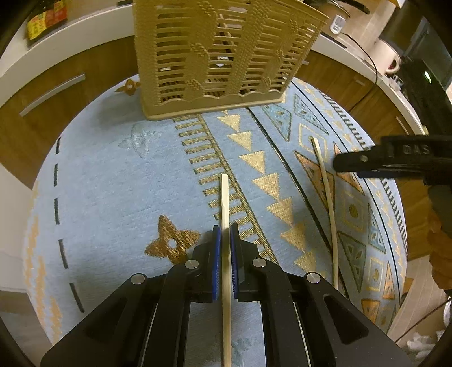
From the lens, the point at 316,191 is about one hundred sixty-seven millimetres away.
Checking the point at 313,154 against the point at 255,55, the one with less depth is the point at 255,55.
From where the picture was taken, the basket near 220,53 is about one hundred fifteen millimetres away.
